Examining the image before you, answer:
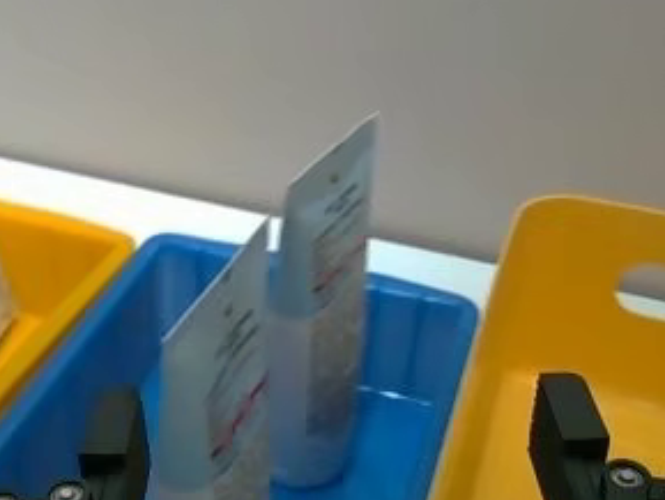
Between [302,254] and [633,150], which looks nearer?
[302,254]

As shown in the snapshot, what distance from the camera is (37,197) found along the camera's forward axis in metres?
0.647

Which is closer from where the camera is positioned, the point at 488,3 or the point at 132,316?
the point at 132,316

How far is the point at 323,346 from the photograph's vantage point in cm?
37.4

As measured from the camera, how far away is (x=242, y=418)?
292mm

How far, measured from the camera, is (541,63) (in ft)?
1.828

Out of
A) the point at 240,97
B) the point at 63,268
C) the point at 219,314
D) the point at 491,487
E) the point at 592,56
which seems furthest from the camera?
the point at 240,97

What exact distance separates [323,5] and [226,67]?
0.081 m

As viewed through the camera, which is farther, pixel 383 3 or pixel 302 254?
pixel 383 3

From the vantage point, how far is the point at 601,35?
1.770 ft

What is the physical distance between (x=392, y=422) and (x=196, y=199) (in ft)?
0.883

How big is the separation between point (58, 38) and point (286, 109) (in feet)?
0.547

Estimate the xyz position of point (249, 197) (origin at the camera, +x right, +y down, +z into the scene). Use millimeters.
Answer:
(-60, -38, 658)

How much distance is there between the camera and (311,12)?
1.887 ft

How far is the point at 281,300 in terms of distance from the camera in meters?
0.354

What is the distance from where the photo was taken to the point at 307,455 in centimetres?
41.1

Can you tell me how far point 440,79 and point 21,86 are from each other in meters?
0.303

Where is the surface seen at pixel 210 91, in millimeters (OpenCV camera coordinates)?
(-83, -107, 621)

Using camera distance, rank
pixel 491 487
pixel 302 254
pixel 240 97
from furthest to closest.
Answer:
pixel 240 97, pixel 491 487, pixel 302 254

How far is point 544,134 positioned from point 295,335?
0.284 m

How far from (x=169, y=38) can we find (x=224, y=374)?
383mm

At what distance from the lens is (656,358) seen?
0.488 m

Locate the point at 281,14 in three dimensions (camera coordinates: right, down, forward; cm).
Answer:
(-3.2, -14.8, 58.1)
